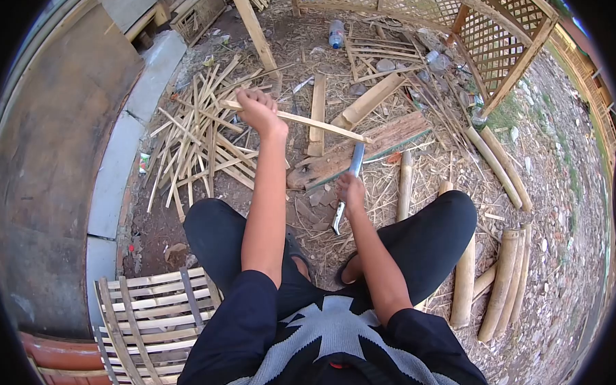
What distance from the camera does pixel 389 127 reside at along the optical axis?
84.8 cm

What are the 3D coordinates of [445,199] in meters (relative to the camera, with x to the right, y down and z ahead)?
(0.296, 0.013, 0.384)

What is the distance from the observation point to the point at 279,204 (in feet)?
1.237

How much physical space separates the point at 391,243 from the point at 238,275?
1.212ft

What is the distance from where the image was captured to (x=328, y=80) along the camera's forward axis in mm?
976

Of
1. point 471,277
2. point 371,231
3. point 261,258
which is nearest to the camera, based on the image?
point 261,258

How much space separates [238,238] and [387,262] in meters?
0.308

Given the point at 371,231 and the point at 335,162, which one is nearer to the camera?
the point at 371,231

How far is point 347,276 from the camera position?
0.674 metres

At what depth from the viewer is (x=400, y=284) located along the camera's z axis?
0.377 metres

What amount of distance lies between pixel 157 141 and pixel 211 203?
83.5cm

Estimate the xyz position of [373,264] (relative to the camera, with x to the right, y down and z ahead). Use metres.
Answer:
(0.142, 0.154, 0.422)

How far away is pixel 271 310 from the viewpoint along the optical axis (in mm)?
286

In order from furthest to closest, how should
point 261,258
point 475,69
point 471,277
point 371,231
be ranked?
point 475,69, point 471,277, point 371,231, point 261,258

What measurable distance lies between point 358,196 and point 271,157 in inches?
11.13

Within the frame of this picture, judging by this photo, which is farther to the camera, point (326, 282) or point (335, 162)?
point (335, 162)

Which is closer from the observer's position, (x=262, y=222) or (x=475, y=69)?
(x=262, y=222)

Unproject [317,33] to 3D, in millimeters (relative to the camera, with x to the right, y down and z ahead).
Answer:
(63, -1034, 1087)

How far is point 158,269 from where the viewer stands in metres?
0.744

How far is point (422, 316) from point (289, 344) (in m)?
0.235

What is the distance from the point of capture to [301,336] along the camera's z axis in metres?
0.285

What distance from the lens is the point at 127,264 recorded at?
74.0 centimetres

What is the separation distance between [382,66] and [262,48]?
651 mm
